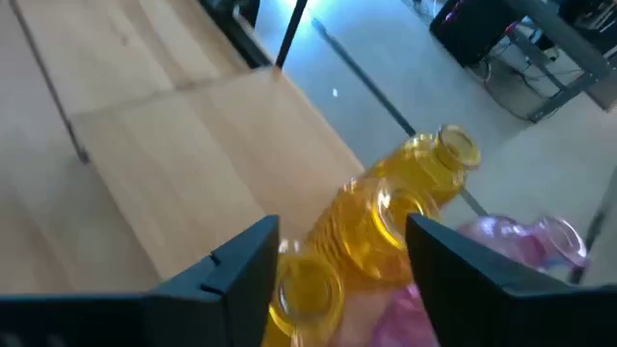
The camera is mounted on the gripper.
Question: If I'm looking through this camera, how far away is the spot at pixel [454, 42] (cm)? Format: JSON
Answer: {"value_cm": 244}

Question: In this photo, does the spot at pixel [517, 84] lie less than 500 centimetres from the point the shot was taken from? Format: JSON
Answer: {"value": true}

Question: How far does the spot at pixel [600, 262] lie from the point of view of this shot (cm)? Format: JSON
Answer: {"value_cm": 192}

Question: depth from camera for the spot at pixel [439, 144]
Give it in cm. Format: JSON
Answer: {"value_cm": 22}

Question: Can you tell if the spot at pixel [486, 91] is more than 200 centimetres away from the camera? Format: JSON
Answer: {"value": true}

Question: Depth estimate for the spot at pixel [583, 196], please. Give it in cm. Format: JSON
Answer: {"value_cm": 222}

